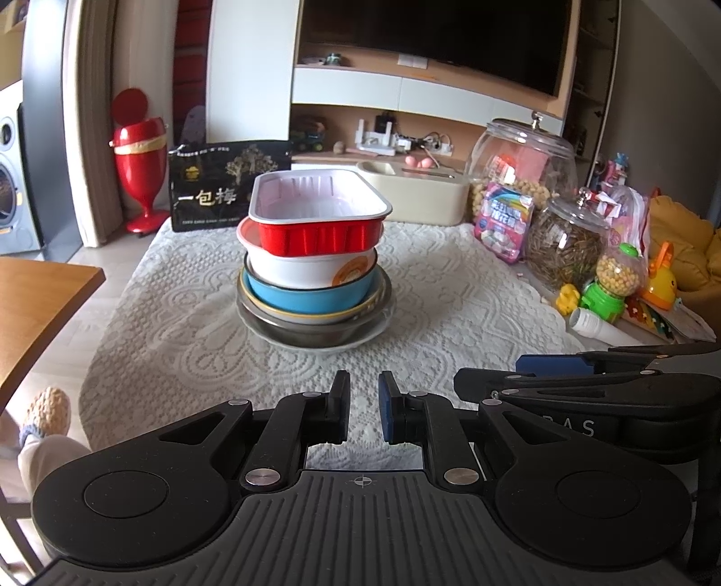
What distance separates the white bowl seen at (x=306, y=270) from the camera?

From the lens, the white bowl seen at (x=306, y=270) is about 29.1 centimetres away.

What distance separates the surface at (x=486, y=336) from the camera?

From the lens, the surface at (x=486, y=336) is about 42.7 centimetres away.

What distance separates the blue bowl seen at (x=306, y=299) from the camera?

From the lens, the blue bowl seen at (x=306, y=299) is about 30.8 centimetres away.

